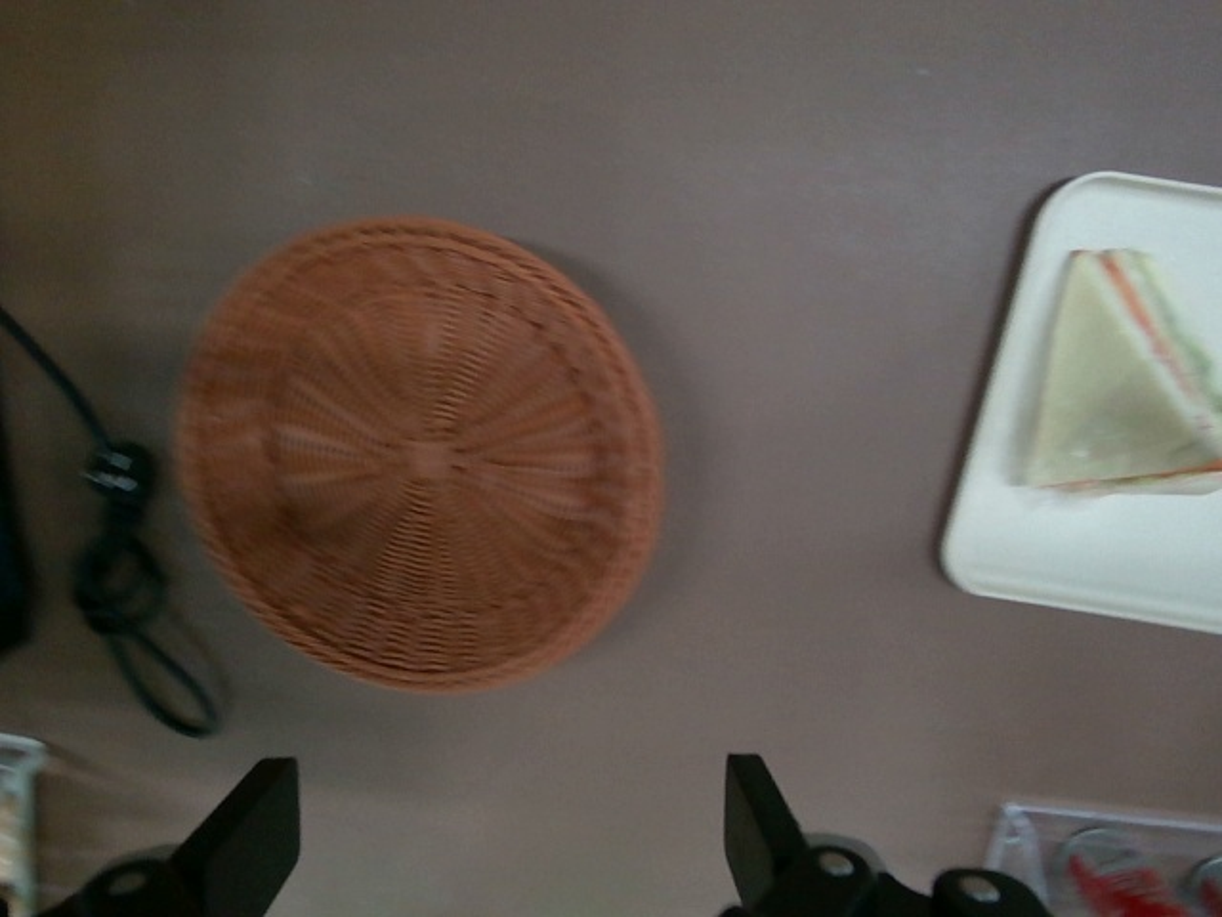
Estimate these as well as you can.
With pixel x increasing to the right, is the image centre's x minus the sandwich's x-coordinate positive or negative?
Negative.

Would pulling the sandwich to the right bring it closer to the centre of the photo?
No.

Splitting the image down the middle and listing items per half, on which half's list, left or right, does the basket at <421, 449> not appear?
Right.

